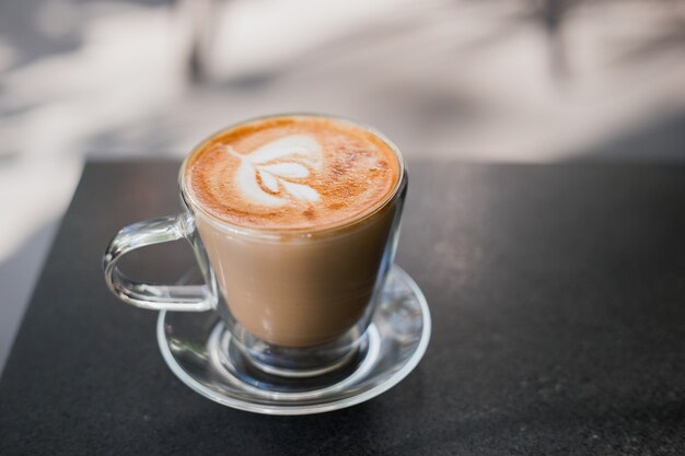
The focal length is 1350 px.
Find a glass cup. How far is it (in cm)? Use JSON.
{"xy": [276, 278], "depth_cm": 54.0}
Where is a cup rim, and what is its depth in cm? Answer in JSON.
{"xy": [294, 231], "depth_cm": 52.4}
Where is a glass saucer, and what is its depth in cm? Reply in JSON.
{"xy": [329, 393], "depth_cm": 55.4}
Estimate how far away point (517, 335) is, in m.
0.592
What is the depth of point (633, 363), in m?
0.576
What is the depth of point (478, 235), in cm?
65.7
